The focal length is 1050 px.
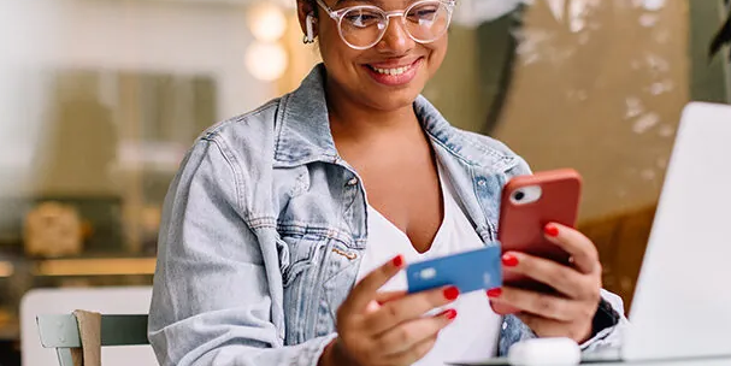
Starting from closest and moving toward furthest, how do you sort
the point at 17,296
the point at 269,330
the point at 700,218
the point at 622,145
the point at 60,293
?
the point at 700,218
the point at 269,330
the point at 60,293
the point at 622,145
the point at 17,296

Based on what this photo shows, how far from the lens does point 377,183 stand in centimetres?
146

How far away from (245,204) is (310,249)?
0.35 ft

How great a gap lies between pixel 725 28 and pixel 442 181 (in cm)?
176

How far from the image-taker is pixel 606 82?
3.26m

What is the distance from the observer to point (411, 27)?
1.35 metres

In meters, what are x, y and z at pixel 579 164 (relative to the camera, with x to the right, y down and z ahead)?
(0.67, -0.06, 3.27)

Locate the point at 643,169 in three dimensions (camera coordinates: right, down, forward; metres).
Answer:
(0.84, -0.04, 3.20)

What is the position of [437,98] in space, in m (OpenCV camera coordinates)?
(0.23, -0.27, 3.39)

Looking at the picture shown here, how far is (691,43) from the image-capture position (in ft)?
10.8

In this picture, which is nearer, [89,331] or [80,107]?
[89,331]

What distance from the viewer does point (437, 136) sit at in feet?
5.06

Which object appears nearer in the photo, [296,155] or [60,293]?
[296,155]

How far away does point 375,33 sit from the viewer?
4.38 ft

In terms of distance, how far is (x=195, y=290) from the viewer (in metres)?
1.24

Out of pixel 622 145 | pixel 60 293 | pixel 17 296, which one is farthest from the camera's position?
pixel 17 296

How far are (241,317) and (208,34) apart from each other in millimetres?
3776

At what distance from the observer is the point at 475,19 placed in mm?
3472

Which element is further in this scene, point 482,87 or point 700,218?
point 482,87

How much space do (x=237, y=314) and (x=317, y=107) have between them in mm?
370

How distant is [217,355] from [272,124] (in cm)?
38

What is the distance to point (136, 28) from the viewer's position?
4799mm

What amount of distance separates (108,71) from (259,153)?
3599 millimetres
